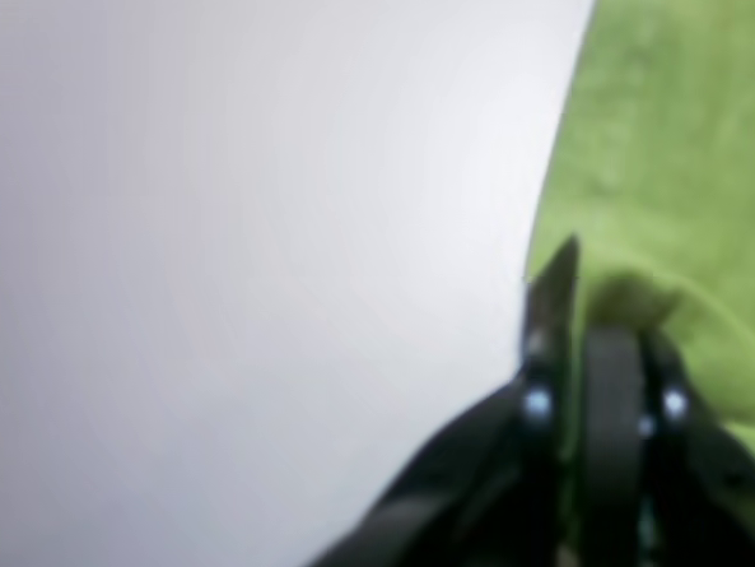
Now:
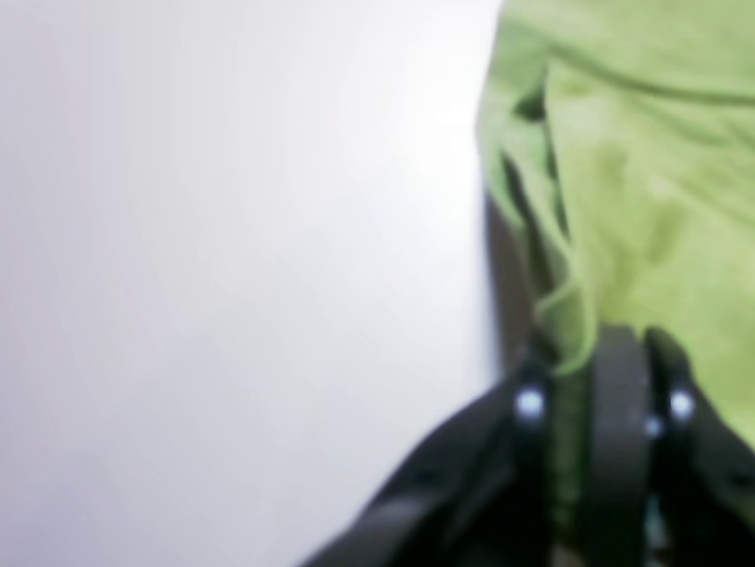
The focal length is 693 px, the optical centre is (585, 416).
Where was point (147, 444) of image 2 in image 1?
[259, 524]
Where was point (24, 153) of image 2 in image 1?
[147, 226]
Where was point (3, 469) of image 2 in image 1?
[118, 544]
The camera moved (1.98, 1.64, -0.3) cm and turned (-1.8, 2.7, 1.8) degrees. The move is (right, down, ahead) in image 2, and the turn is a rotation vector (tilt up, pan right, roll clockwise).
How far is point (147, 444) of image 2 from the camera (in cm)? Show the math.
Match in image 1: (259, 524)
Lens distortion: small
Without the rotation = (259, 524) rotated by (1.8, -2.7, -1.8) degrees = (223, 515)
Disparity in x = 223 − 147 = 76 px
Pixels from centre = 223 − 585 = -362 px
Depth = (focal length × move right − pixels from centre × move ahead) ÷ disparity = (693 × 1.98 − (-362) × (-0.3)) ÷ 76 = (1372.14 − 108.6) ÷ 76 = 1263.54 ÷ 76 = 16.6 cm
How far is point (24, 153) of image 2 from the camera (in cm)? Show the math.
Match in image 1: (147, 226)
Lens distortion: too large to triangulate
Estimated depth ≈ 17.9 cm
